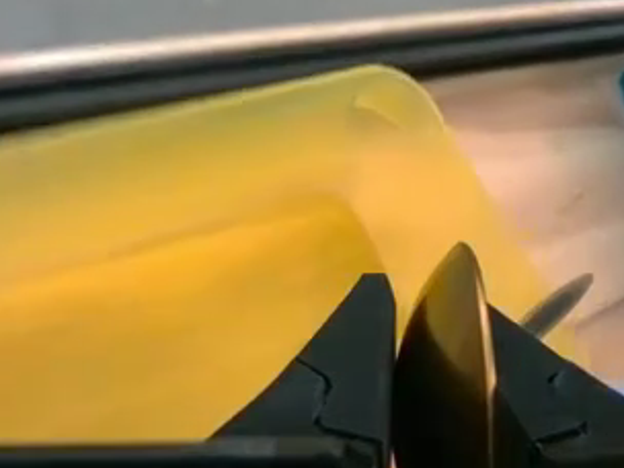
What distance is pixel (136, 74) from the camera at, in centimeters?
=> About 26.2 centimeters.
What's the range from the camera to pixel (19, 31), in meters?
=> About 1.268 meters.
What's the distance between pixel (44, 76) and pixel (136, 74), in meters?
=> About 0.034 meters.
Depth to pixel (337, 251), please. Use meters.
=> About 0.269 meters.
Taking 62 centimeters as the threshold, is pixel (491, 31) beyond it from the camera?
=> No.
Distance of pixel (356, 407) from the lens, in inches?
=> About 2.6 inches.
